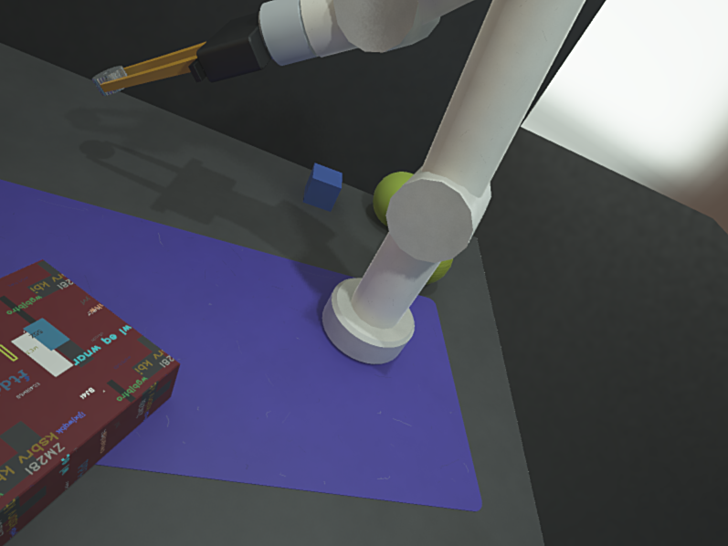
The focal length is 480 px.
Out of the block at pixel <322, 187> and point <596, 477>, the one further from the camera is point <596, 477>.
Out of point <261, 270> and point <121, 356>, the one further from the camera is point <261, 270>.
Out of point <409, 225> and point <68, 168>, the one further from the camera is point <68, 168>.
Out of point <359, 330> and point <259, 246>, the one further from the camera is point <259, 246>.
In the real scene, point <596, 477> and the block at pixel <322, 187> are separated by 171.5 cm, point to point.
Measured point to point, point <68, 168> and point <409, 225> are 37.0 cm apart.
